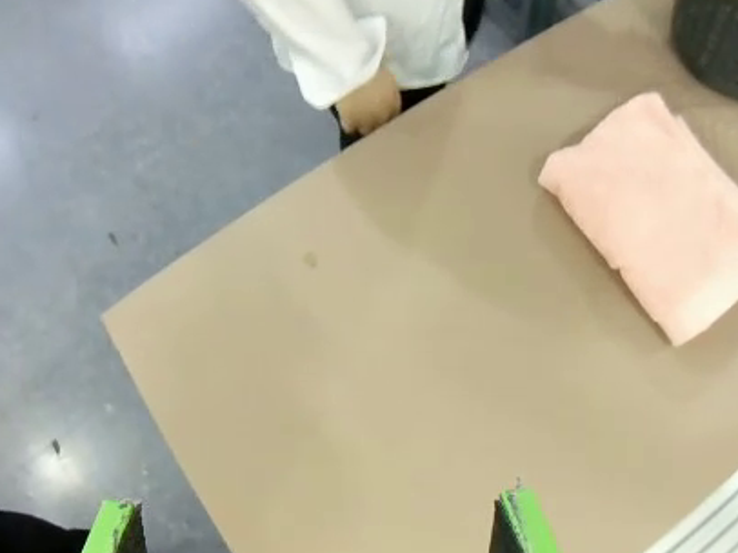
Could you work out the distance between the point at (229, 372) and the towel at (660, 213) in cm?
Straight line: 52.6 centimeters.
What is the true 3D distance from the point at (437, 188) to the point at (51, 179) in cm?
156.4 centimeters or so.
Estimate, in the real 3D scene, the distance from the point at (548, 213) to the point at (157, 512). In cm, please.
About 126.3 centimeters.
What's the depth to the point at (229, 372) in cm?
The point at (229, 372) sits about 74.4 centimeters away.
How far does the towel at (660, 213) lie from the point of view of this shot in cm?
Close to 69.6 centimeters.
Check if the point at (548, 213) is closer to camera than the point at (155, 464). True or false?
True.
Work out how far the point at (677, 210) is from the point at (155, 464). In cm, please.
Best guess: 138.1 centimeters.
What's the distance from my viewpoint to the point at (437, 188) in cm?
Maybe 80.5 centimeters.
